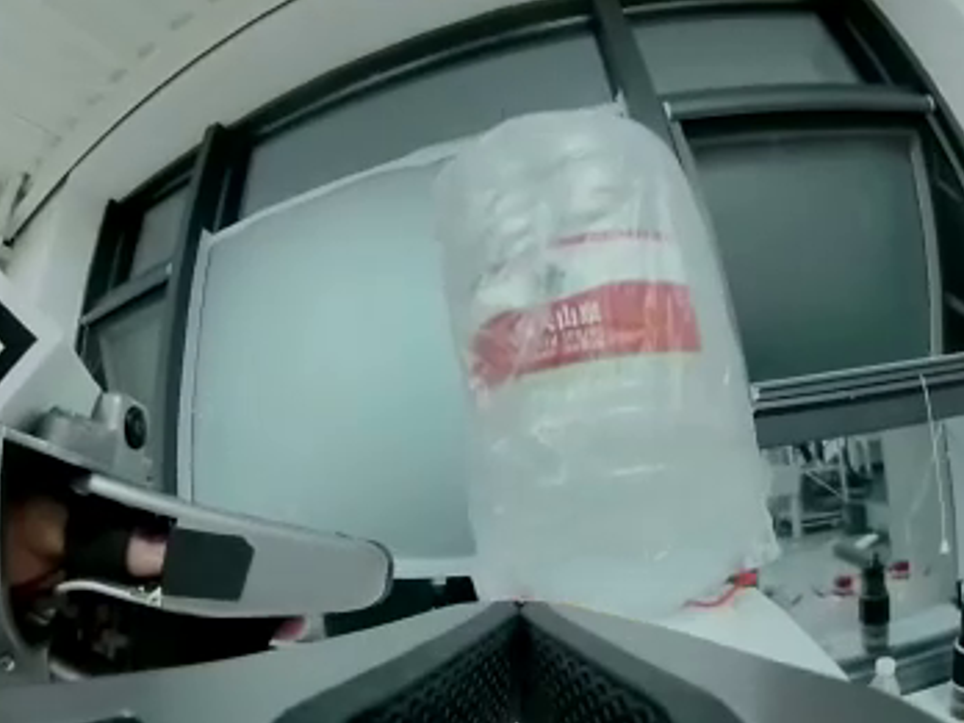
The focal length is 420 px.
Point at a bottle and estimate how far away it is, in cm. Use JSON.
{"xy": [591, 350], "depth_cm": 28.6}
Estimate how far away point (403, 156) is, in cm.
128.3
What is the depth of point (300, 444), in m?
1.14
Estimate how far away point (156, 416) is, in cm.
119.0
